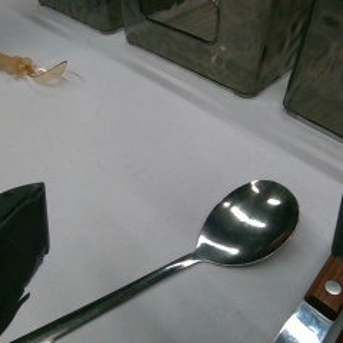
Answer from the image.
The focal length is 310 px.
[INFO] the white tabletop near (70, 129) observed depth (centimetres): 21.7
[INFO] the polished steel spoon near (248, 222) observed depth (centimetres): 14.7
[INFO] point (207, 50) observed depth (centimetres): 23.0
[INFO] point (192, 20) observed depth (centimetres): 32.5
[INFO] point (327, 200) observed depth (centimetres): 16.8
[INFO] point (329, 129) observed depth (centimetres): 19.8
